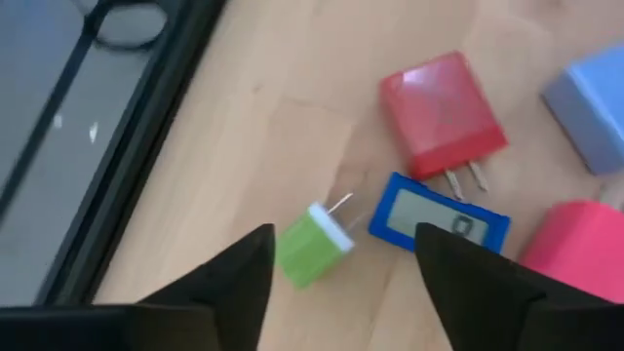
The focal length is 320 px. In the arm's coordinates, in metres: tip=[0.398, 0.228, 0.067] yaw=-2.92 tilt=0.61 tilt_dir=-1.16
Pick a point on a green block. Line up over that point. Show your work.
Green block: at (312, 244)
Going straight down, the gripper lands at: (347, 240)
Offset right in the image ≈ -0.016 m
Offset up in the image ≈ -0.002 m
Image right, in the arm's axes = (cos(yaw), sin(yaw)) = (cos(-2.92), sin(-2.92)) = (-0.976, -0.220)
Image up, in the arm's axes = (-sin(yaw), cos(yaw)) = (0.220, -0.976)
Move = offset right × image right + offset up × image up = -0.016 × (-0.976, -0.220) + (-0.002) × (0.220, -0.976) = (0.015, 0.005) m
New position = tip + move = (0.398, 0.228) + (0.015, 0.005) = (0.413, 0.233) m
Distance to move = √(0.015² + 0.005²) = 0.016 m
Lined up before moving (within 0.02 m)? 0.016 < 0.02, so yes
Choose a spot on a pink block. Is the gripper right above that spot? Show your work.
Pink block: at (575, 249)
Going straight down, the gripper lands at: (347, 240)
Offset right in the image ≈ 0.094 m
Offset up in the image ≈ -0.005 m
Image right, in the arm's axes = (cos(yaw), sin(yaw)) = (cos(-2.92), sin(-2.92)) = (-0.976, -0.220)
Image up, in the arm's axes = (-sin(yaw), cos(yaw)) = (0.220, -0.976)
Move = offset right × image right + offset up × image up = 0.094 × (-0.976, -0.220) + (-0.005) × (0.220, -0.976) = (-0.093, -0.016) m
New position = tip + move = (0.398, 0.228) + (-0.093, -0.016) = (0.305, 0.212) m
Distance to move = √((-0.093)² + (-0.016)²) = 0.094 m
Lined up (within 0.02 m)? 0.094 ≥ 0.02, so no
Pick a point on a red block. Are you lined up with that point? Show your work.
Red block: at (441, 112)
Going straight down, the gripper lands at: (347, 240)
Offset right in the image ≈ 0.046 m
Offset up in the image ≈ 0.059 m
Image right, in the arm's axes = (cos(yaw), sin(yaw)) = (cos(-2.92), sin(-2.92)) = (-0.976, -0.220)
Image up, in the arm's axes = (-sin(yaw), cos(yaw)) = (0.220, -0.976)
Move = offset right × image right + offset up × image up = 0.046 × (-0.976, -0.220) + 0.059 × (0.220, -0.976) = (-0.032, -0.068) m
New position = tip + move = (0.398, 0.228) + (-0.032, -0.068) = (0.366, 0.160) m
Distance to move = √((-0.032)² + (-0.068)²) = 0.075 m
Lined up (within 0.02 m)? 0.075 ≥ 0.02, so no
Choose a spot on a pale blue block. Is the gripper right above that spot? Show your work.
Pale blue block: at (590, 97)
Going straight down, the gripper lands at: (347, 240)
Offset right in the image ≈ 0.116 m
Offset up in the image ≈ 0.065 m
Image right, in the arm's axes = (cos(yaw), sin(yaw)) = (cos(-2.92), sin(-2.92)) = (-0.976, -0.220)
Image up, in the arm's axes = (-sin(yaw), cos(yaw)) = (0.220, -0.976)
Move = offset right × image right + offset up × image up = 0.116 × (-0.976, -0.220) + 0.065 × (0.220, -0.976) = (-0.099, -0.089) m
New position = tip + move = (0.398, 0.228) + (-0.099, -0.089) = (0.299, 0.139) m
Distance to move = √((-0.099)² + (-0.089)²) = 0.133 m
Lined up (within 0.02 m)? 0.133 ≥ 0.02, so no
